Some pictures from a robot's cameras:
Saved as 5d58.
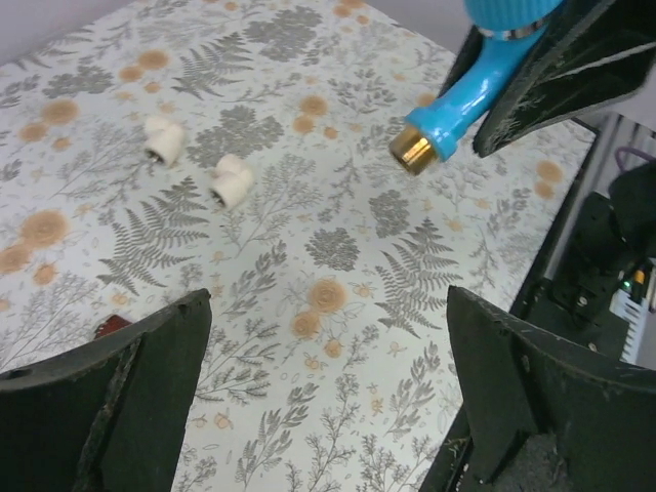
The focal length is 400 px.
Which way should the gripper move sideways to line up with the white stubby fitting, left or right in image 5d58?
left
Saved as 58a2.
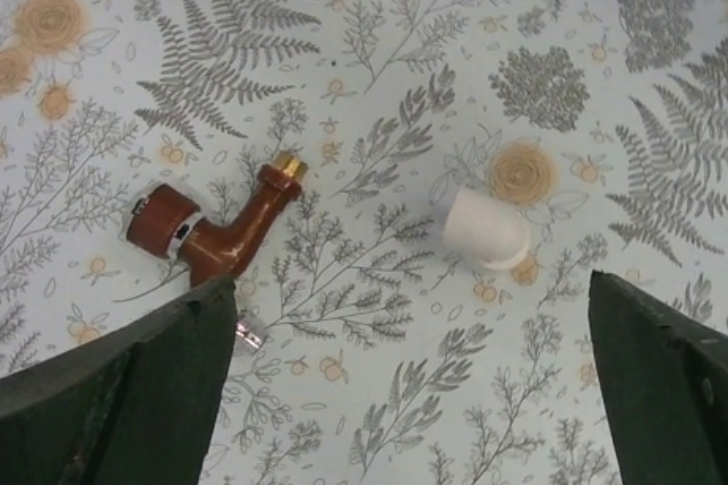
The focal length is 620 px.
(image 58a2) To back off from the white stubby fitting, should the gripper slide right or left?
left
